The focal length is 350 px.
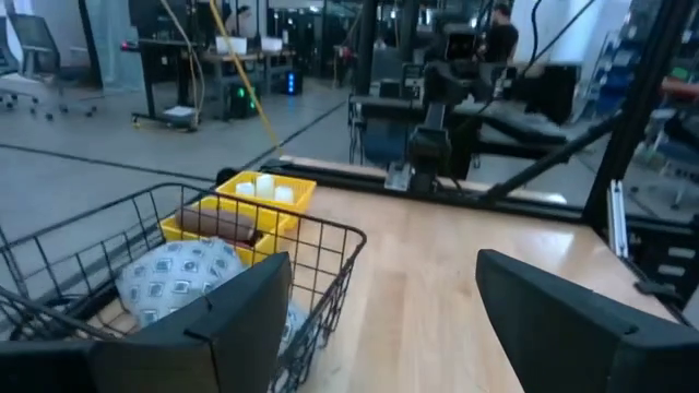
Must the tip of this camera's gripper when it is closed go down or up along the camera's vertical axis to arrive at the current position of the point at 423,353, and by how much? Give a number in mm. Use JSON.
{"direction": "down", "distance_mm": 160}

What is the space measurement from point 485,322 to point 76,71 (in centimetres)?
607.8

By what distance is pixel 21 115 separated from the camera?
4.107 meters

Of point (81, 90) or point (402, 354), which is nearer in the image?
point (402, 354)

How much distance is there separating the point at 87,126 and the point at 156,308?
4650 mm

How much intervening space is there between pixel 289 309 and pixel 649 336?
1.071ft

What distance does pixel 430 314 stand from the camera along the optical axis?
0.469 meters

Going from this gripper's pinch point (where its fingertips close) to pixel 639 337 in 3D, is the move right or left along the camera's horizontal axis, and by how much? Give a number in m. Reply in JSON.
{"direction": "right", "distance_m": 0.036}

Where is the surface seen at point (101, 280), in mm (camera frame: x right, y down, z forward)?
(-328, 105, 456)

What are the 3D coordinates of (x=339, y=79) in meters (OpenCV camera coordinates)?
(-0.228, -2.054, 6.029)

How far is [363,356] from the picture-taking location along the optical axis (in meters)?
0.399

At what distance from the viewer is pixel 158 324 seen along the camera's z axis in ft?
0.204

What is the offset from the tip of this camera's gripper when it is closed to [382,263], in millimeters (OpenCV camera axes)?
(39, 84, 459)

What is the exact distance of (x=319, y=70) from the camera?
5979mm

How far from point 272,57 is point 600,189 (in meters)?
5.974

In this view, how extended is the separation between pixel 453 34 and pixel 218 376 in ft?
1.933

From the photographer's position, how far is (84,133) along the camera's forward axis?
3703 mm

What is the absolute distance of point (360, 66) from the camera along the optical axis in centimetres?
121.4

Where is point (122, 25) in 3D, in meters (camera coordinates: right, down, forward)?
(-3.147, -2.383, 4.791)

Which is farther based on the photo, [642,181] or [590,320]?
[642,181]

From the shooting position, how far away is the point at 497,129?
1.276m

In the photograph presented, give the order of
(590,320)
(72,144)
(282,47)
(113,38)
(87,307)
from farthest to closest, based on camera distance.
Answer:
(282,47), (113,38), (72,144), (87,307), (590,320)

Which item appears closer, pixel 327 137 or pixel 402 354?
pixel 402 354

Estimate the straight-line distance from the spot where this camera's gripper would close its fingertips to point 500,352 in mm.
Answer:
390

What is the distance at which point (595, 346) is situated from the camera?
0.062 meters

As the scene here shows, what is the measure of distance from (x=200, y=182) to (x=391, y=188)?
2.432m

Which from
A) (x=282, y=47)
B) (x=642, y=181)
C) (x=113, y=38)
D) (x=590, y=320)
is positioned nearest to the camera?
(x=590, y=320)
